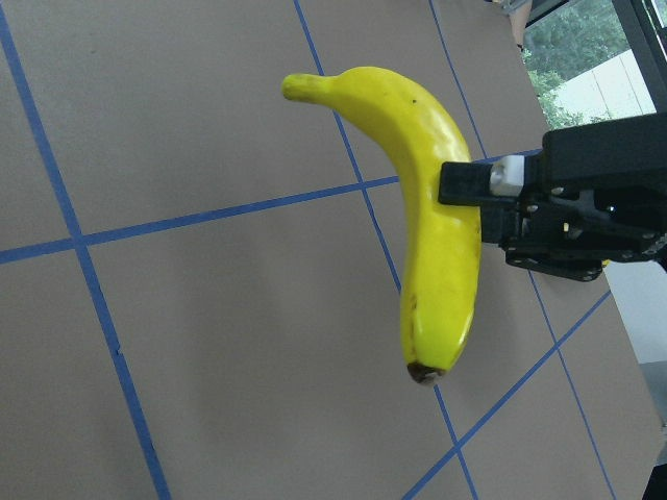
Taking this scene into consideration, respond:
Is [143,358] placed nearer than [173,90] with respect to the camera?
Yes

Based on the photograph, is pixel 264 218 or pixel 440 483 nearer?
pixel 264 218

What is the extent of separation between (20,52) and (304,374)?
422 mm

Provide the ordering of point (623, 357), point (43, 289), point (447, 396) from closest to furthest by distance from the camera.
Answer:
point (43, 289)
point (447, 396)
point (623, 357)

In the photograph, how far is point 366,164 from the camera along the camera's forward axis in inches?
28.34

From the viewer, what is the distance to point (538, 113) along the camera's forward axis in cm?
123.5

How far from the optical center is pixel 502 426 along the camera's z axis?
77.6 centimetres

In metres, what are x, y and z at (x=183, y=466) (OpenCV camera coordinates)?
(-0.134, 0.193, 0.435)

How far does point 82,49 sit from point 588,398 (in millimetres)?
1066

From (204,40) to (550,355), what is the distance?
0.826 metres

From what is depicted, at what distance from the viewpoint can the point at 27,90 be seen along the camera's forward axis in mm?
430

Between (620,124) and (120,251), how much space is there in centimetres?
40.3

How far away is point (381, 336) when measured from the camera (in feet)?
2.121

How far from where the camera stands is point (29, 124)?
1.389ft

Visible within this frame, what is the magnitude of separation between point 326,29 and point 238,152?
30.2cm

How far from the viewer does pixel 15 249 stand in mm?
391

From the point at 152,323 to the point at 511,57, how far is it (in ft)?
3.703

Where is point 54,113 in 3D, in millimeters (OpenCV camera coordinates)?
(-254, -127, 440)

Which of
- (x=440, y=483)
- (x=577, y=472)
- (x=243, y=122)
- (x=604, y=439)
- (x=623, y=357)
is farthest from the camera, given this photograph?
(x=623, y=357)

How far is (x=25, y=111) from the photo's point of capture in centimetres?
42.3

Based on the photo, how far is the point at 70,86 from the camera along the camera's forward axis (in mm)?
456

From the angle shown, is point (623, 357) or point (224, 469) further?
point (623, 357)

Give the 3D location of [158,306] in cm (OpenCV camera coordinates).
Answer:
(-16.5, 5.2, 45.7)
